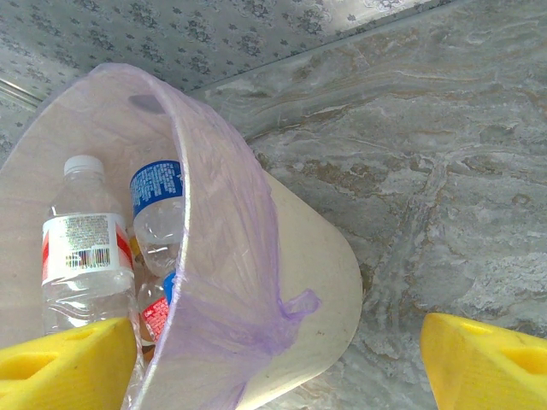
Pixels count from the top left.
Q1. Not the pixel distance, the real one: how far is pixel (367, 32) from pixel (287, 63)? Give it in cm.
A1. 13.4 cm

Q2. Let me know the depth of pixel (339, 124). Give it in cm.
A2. 47.0 cm

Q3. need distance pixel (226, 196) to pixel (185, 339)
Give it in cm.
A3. 6.9 cm

